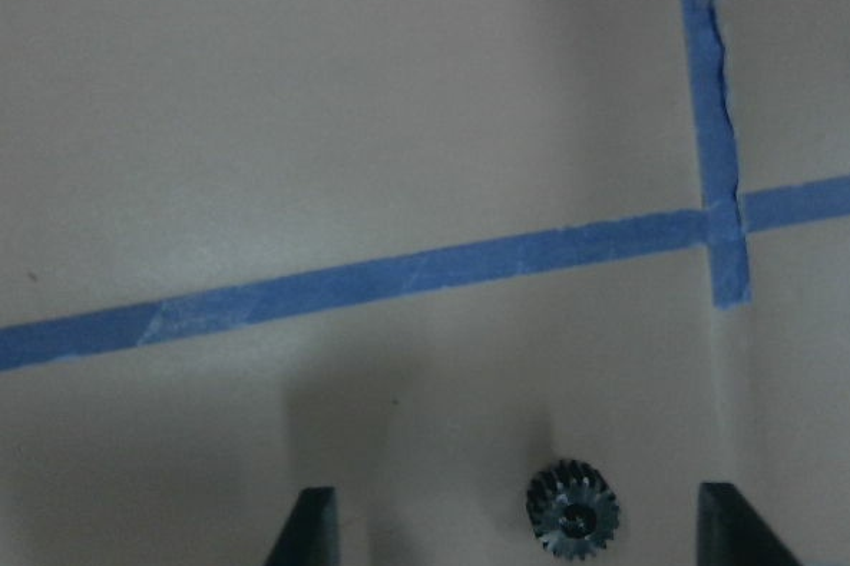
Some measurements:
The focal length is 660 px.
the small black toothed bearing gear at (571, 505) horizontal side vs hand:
right
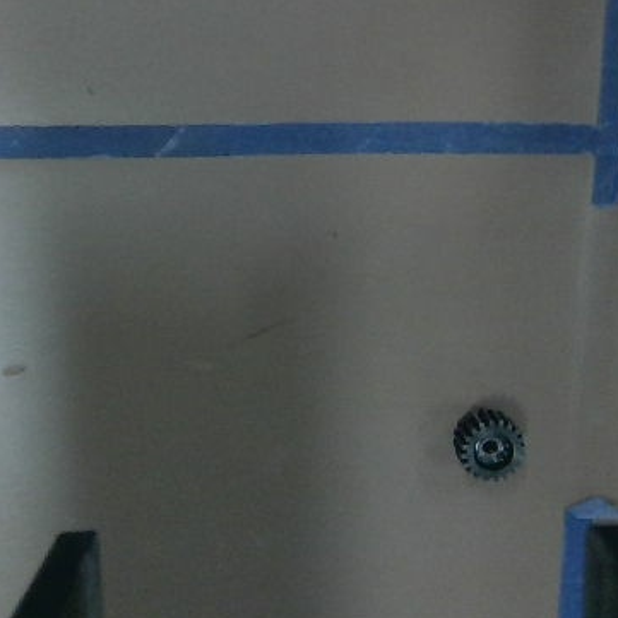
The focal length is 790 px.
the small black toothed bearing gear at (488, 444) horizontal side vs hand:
right
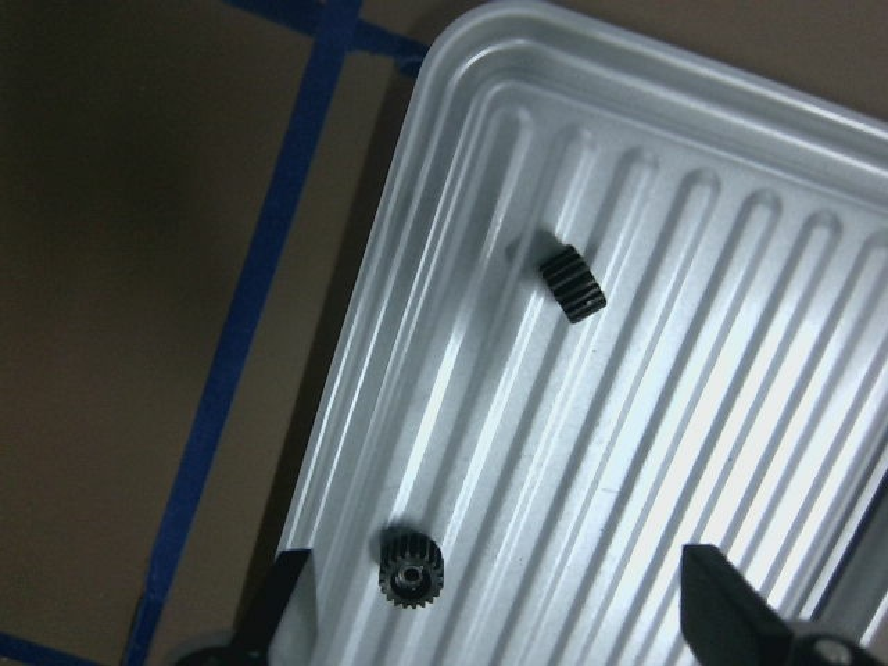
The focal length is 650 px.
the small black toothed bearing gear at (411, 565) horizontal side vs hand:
left
